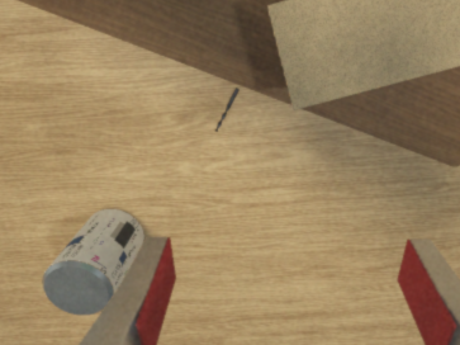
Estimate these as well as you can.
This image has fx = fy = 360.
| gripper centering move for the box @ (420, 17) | Right: 11.0cm, up: 6.9cm. |
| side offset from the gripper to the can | Left: 18.5cm. |
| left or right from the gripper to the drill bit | Left. |
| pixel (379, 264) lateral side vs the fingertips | Right. |
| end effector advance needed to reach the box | 19.0cm. |
